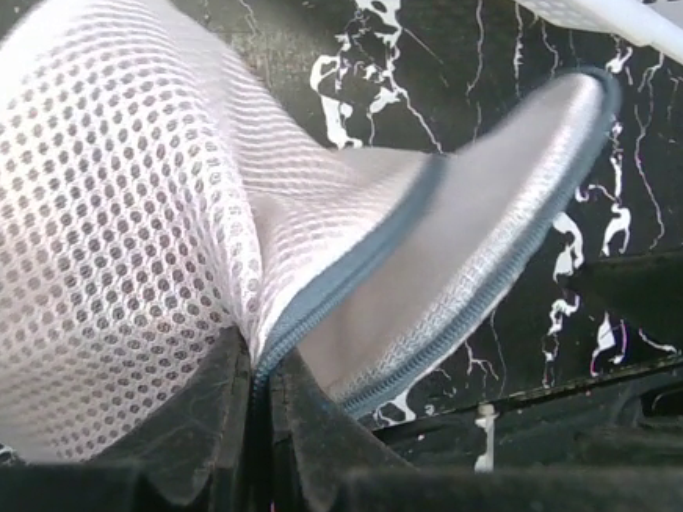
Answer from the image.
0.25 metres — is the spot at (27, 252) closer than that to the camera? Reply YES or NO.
YES

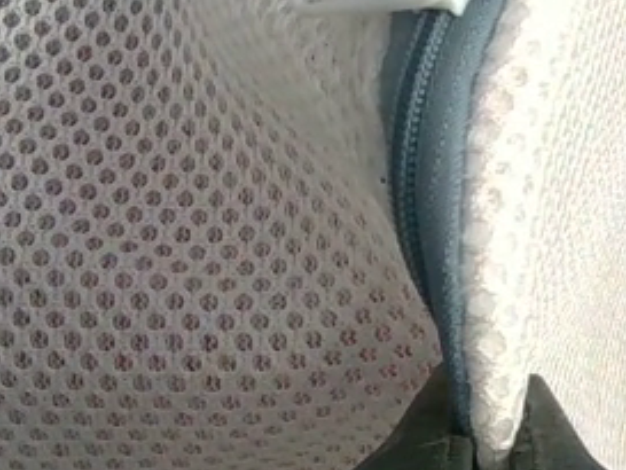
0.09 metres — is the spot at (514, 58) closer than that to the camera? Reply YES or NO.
NO

